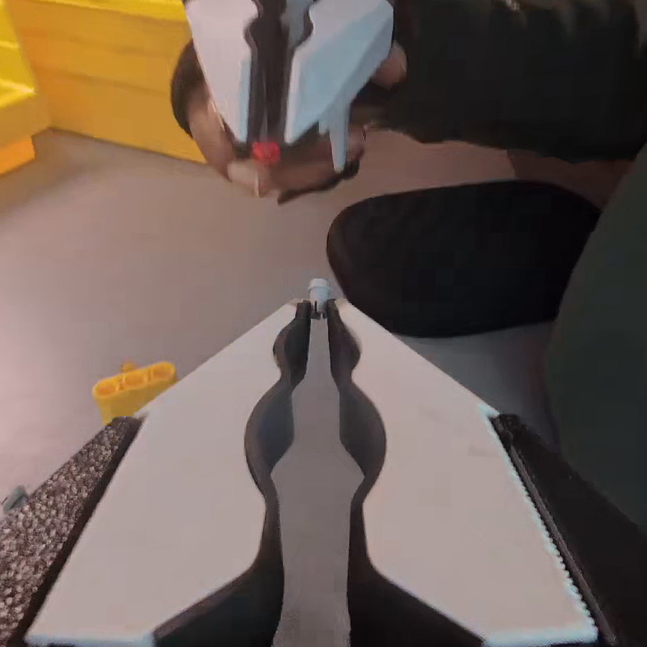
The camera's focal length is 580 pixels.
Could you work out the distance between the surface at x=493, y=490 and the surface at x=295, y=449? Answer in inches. approx 7.2 inches
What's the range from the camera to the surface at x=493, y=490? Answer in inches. Around 3.2 inches.
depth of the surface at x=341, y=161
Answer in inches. Estimated at 8.5 inches.
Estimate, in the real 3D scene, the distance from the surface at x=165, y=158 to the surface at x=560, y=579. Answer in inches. Looks like 17.7 inches.
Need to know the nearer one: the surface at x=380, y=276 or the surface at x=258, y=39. the surface at x=258, y=39
